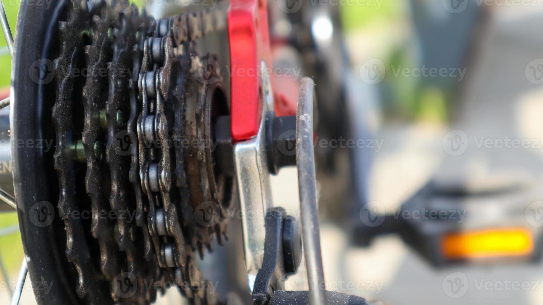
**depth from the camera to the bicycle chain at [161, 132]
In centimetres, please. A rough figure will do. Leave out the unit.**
16

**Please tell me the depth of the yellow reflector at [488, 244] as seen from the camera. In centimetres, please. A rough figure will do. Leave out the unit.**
27

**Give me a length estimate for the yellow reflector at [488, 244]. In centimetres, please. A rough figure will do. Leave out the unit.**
4

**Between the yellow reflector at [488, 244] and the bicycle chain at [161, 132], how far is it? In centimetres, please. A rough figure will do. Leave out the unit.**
18

